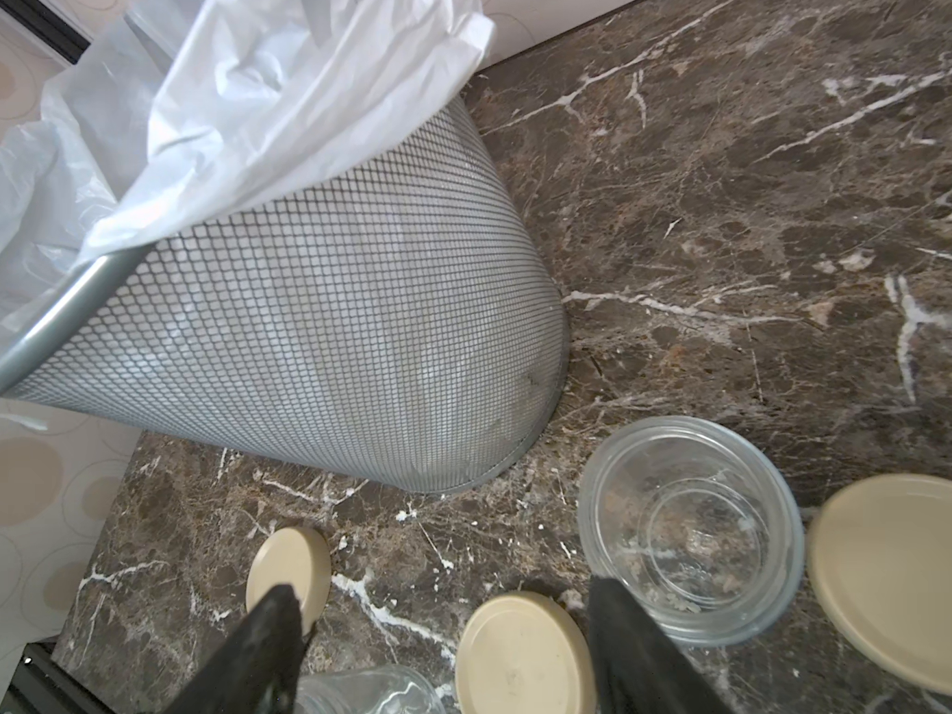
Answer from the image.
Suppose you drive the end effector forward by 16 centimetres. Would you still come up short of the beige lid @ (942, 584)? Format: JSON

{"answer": false}

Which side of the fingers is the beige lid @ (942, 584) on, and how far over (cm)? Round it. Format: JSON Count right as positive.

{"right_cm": 21}

